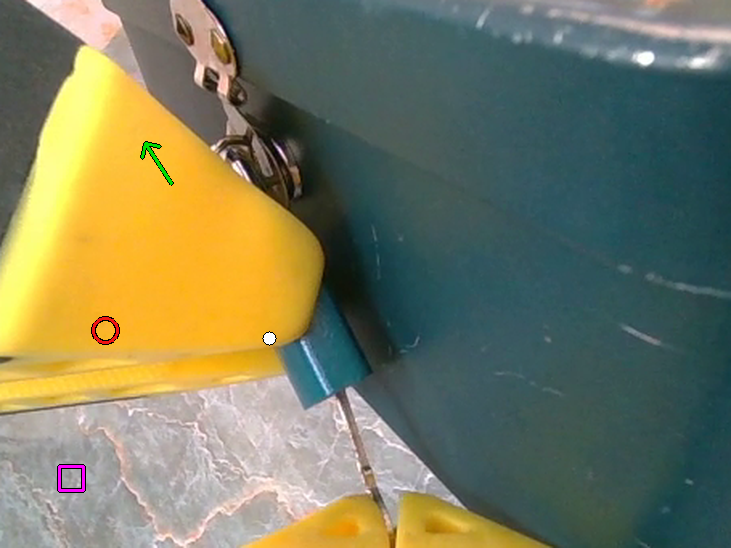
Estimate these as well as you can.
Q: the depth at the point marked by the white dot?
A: 8.2cm.
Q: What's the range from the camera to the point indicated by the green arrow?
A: 7.1cm.
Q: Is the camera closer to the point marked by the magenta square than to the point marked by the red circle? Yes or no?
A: No.
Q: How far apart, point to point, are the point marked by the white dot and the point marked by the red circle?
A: 2.1cm.
